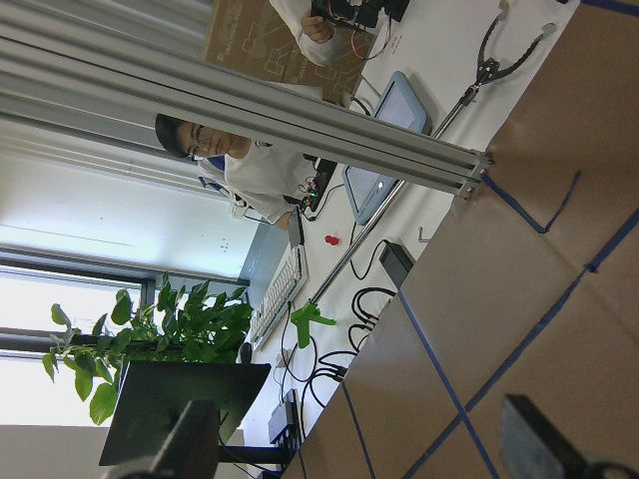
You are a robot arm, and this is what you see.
How far is the spot at (553, 394) from me, looking through this camera (mm)? Return JSON.
Answer:
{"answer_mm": 498}
Tell me how far into the scene the spot at (558, 350) sits, measured from the camera. Report lengths in mm. Return JSON.
Answer:
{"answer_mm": 502}
camera to the spot at (338, 374) distance pls
Report lengths in mm. Return JSON.
Answer:
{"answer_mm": 983}
Can you tell how far the spot at (238, 178) is from the camera (mm)? Return JSON.
Answer:
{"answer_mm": 1673}
